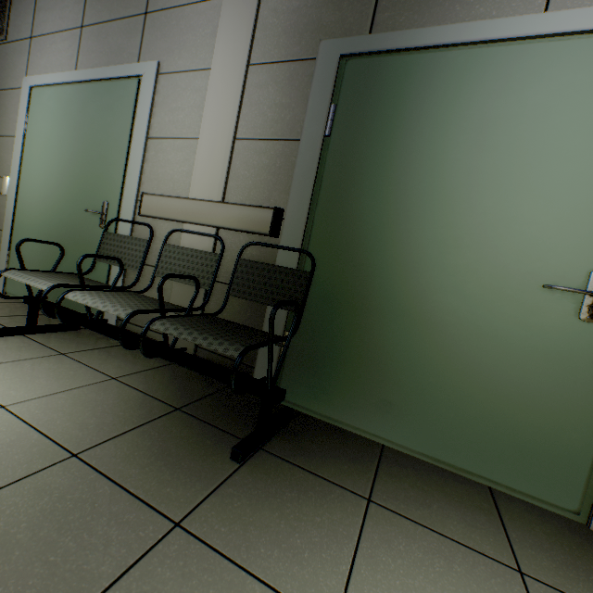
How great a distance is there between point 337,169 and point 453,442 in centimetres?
158

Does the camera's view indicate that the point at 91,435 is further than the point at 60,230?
No

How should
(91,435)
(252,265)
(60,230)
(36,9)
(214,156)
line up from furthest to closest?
(36,9) → (60,230) → (214,156) → (252,265) → (91,435)

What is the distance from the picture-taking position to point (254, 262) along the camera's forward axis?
1.88 meters

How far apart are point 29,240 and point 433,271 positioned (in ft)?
8.51

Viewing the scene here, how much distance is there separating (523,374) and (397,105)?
1.49m

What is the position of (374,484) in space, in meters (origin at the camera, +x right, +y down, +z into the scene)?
(0.33, 0.80, 1.27)

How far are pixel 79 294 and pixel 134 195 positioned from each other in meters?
1.05

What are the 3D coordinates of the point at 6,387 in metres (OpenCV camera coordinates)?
(-1.39, 0.44, 1.42)

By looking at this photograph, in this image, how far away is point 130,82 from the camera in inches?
93.7

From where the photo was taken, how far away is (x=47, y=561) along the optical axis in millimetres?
724

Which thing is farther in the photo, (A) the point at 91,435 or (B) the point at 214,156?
(B) the point at 214,156

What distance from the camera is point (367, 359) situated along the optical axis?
1641 mm

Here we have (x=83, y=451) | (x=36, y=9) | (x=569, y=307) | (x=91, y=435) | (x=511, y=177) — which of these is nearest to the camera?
(x=83, y=451)

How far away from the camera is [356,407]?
5.45ft

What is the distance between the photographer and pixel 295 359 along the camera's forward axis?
1.81 meters

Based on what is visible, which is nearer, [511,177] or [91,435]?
[91,435]

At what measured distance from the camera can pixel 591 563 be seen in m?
1.07

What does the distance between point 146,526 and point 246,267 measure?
1345 millimetres

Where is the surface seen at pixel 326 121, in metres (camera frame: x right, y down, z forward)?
(0.18, -1.02, 1.74)

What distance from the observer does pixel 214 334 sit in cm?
136

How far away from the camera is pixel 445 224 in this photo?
1.50 m

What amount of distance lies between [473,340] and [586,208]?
2.41 ft
